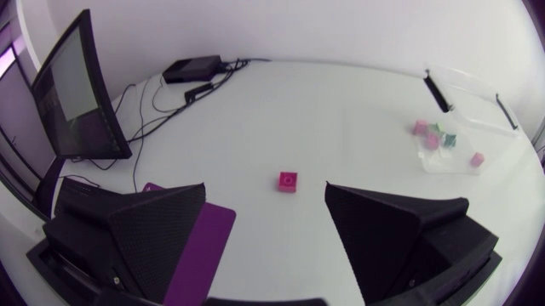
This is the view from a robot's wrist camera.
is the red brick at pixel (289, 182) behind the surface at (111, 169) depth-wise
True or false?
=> false
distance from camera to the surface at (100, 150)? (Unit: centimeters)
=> 38.5 centimetres
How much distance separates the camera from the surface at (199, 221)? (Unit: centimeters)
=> 32.2 centimetres
